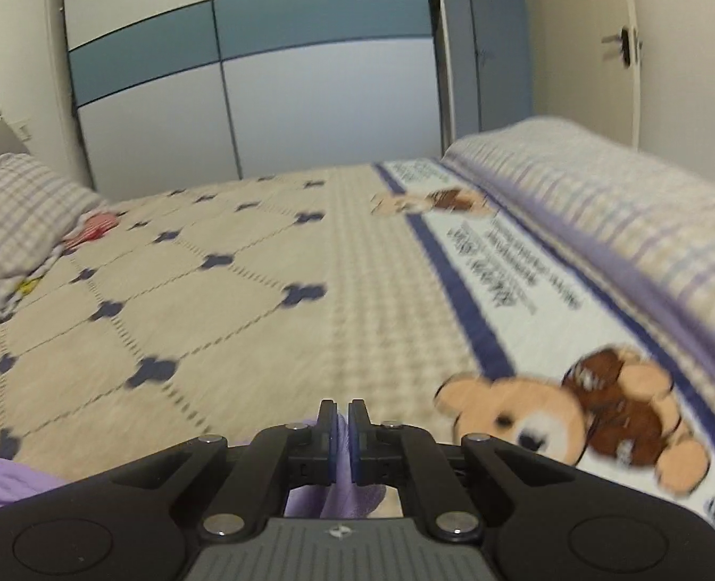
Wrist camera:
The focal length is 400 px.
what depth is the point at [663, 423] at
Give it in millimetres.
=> 246 mm
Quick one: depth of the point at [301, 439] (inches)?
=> 3.8 in
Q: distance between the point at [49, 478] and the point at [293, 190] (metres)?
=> 0.862 m
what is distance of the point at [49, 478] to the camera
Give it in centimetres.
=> 24.3 cm
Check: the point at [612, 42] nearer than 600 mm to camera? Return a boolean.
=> false
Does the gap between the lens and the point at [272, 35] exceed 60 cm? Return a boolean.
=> true
